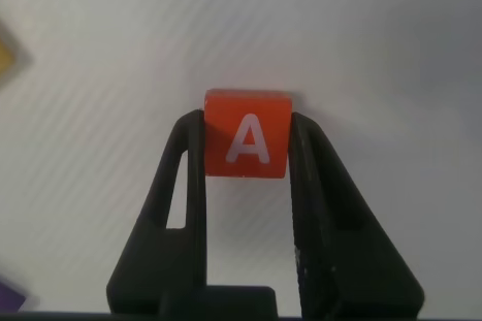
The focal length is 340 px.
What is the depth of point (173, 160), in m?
0.105
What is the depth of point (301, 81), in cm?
12.8
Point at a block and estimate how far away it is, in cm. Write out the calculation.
Position in the image: (246, 114)
Edge pixels: (245, 177), (248, 91)
Span in pixels = √((248 − 245)² + (177 − 91)²) = 86 px
True span ≈ 3.1 cm
Depth = focal length × true span / span in pixels = 340 × 3.1 / 86 = 12.3 cm
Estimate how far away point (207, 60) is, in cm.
12.5
